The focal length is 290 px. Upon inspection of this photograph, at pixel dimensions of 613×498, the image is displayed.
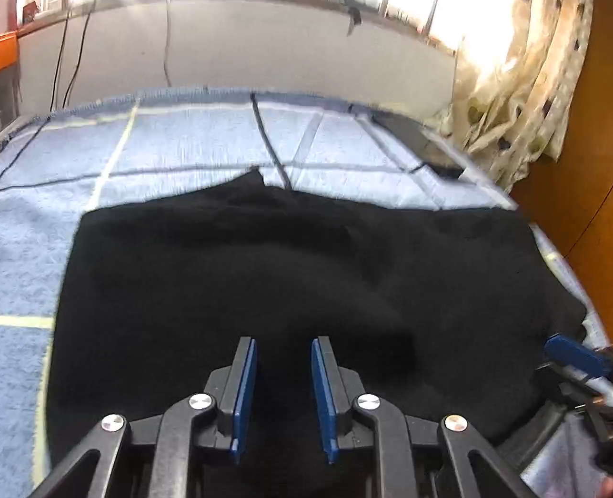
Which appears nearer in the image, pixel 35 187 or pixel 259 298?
pixel 259 298

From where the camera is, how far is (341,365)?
0.427 feet

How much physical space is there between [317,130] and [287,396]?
1.074 feet

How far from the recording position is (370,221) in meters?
0.22

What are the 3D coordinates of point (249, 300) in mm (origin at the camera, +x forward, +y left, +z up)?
(146, 29, -26)

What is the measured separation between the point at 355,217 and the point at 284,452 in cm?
17.0

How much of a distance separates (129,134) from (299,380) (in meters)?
0.33

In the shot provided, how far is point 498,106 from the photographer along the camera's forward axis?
58.3 centimetres

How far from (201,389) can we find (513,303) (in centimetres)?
22.5

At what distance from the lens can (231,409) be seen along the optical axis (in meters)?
0.07

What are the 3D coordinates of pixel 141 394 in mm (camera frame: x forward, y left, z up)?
(104, 73, -65)

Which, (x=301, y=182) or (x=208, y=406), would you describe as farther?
(x=301, y=182)

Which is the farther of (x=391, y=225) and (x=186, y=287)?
(x=391, y=225)

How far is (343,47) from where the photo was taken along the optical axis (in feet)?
1.78

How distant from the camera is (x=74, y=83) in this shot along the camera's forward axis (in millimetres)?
397

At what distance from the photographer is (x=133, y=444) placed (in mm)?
54

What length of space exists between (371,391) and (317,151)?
260 millimetres

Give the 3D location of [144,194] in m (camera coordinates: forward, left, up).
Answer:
(0.207, 0.129, 0.046)

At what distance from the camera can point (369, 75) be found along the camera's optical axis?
0.60m

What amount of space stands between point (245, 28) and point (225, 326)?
59.2 centimetres

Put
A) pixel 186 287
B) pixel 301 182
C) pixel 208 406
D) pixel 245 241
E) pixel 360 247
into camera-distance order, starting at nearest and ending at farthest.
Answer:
1. pixel 208 406
2. pixel 186 287
3. pixel 245 241
4. pixel 360 247
5. pixel 301 182

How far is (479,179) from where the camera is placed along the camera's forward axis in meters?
0.40

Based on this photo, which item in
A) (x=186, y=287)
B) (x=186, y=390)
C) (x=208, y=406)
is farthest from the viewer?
(x=186, y=287)
